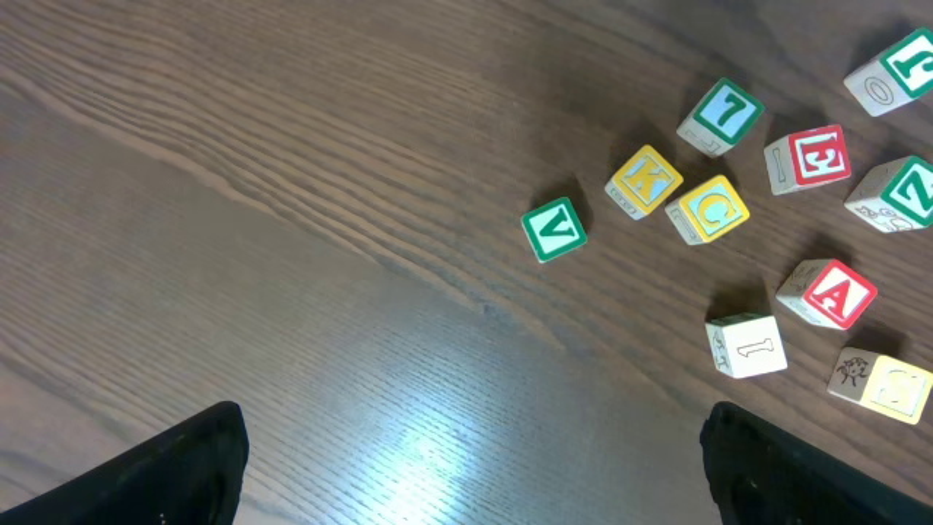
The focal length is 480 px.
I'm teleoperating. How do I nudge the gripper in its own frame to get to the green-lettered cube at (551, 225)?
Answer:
right by 49 mm, then down by 31 mm, then forward by 191 mm
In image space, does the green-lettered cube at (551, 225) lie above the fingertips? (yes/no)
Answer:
yes
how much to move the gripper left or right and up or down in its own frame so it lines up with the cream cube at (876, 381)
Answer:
right by 223 mm, then down by 98 mm
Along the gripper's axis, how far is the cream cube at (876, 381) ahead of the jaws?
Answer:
about 131 mm
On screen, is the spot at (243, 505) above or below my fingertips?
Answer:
below
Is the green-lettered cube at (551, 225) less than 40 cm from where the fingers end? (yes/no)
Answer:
yes
